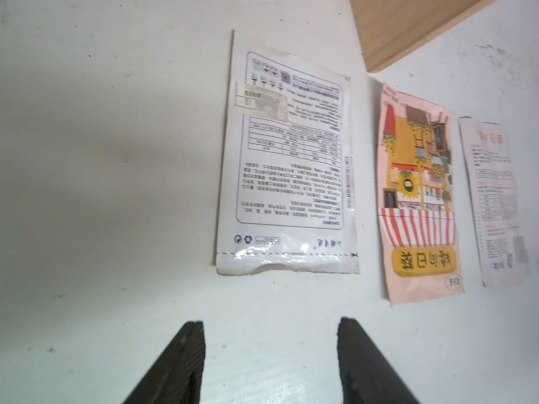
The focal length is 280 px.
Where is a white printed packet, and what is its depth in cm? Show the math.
Pixel: (287, 202)
Edge pixels: (283, 52), (287, 268)
Apparent size = sqrt((287 - 283)^2 + (268 - 52)^2) = 216 px
True size ≈ 14.4 cm
Distance = focal length * true size / apparent size = 280 * 14.4 / 216 = 18.7 cm
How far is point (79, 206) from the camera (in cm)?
13.3
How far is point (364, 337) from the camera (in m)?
0.082
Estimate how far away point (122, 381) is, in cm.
13.1
